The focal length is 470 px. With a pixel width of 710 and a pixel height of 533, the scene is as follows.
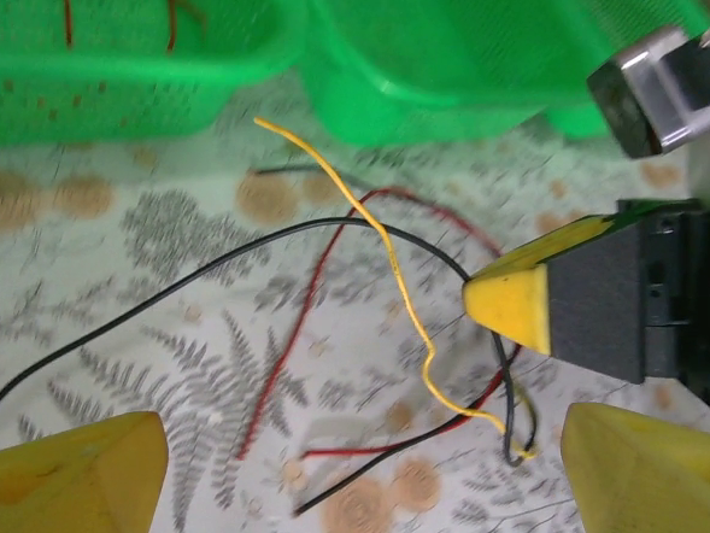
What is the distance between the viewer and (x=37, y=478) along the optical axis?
73 millimetres

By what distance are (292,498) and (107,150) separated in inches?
8.83

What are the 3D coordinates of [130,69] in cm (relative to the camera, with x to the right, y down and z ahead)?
(-9.3, -8.2, 19.2)

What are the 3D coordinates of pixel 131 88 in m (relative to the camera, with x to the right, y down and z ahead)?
(-0.106, -0.085, 0.220)

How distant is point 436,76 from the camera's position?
43.5 cm

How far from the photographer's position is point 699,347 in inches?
6.26

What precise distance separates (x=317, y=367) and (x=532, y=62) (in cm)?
33.4

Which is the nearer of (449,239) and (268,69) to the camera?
(268,69)

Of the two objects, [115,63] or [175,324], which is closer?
[115,63]

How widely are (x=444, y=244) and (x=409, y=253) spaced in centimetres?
3.5

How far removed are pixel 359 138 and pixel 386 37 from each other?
14.7cm

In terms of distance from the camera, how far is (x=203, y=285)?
269mm

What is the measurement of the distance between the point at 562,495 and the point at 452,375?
107 mm

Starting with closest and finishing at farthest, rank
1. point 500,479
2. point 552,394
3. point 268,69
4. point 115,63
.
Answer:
point 115,63 → point 268,69 → point 500,479 → point 552,394

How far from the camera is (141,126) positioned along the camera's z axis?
26.4 centimetres

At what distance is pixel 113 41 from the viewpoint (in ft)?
1.00

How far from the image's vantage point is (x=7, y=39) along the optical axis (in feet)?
0.90

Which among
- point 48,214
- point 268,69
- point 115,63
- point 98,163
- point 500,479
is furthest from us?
point 500,479

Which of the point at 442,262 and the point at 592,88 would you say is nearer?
the point at 592,88

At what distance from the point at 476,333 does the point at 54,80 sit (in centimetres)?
28.4

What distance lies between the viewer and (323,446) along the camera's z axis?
0.853ft

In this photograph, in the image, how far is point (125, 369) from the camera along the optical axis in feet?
0.77

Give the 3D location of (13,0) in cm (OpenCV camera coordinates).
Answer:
(-21.2, -16.5, 28.7)
